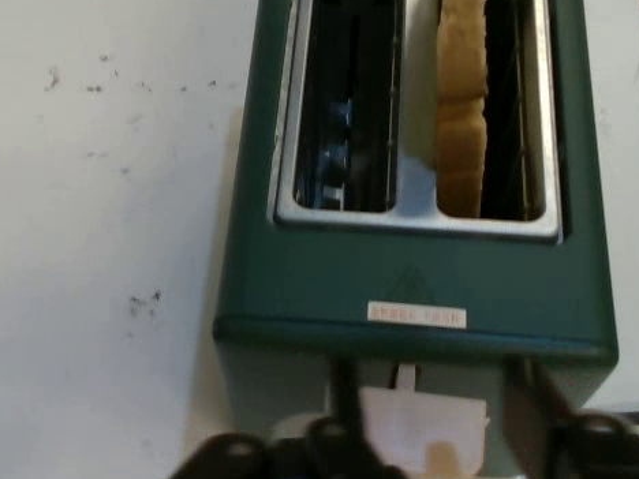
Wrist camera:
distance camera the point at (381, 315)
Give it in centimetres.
25.6 centimetres.

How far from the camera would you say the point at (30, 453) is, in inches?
15.5 inches.

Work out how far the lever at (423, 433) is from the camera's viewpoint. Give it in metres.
0.271 metres.

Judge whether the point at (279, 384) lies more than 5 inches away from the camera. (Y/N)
Y.

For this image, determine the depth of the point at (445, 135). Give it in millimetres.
270 millimetres.

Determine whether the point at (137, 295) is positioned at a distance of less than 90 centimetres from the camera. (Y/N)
Y.

